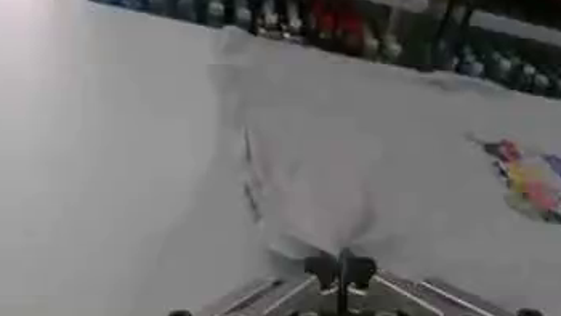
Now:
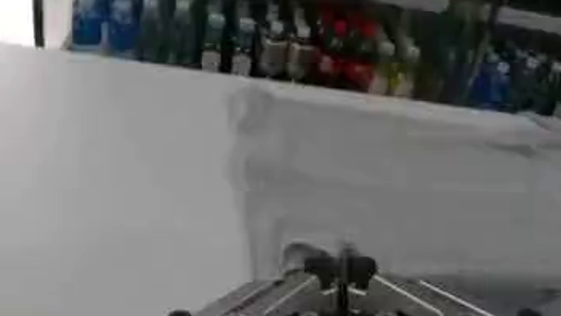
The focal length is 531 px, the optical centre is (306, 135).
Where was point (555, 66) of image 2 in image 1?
[526, 68]
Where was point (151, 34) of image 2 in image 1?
hidden
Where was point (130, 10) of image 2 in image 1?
out of view
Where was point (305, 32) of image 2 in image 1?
[296, 24]
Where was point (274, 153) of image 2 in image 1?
[241, 79]
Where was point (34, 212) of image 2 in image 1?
[58, 92]
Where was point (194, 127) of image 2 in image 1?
[180, 58]
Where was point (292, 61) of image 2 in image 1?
hidden
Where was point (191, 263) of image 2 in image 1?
[167, 132]
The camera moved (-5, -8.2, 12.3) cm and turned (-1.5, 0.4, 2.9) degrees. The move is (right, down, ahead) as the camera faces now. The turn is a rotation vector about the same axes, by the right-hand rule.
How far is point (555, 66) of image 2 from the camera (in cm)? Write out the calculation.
Match in image 1: (526, 68)
Lens distortion: small
Corrected for the turn = (526, 68) rotated by (1.5, -0.4, -2.9) degrees = (519, 43)
Disparity in x = 519 − 555 = -36 px
Pixels from centre = 519 − 306 = 213 px
Depth = (focal length × move right − pixels from centre × move ahead) / disparity = (531 × (-5) − 213 × 12.3) / (-36) = (-2655 − 2619.9) / (-36) = -5274.9 / (-36) = 146.5 cm
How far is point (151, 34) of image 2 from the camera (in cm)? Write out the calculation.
Match in image 1: hidden, so can't triangulate
Depth by eye ≈ 122.2 cm
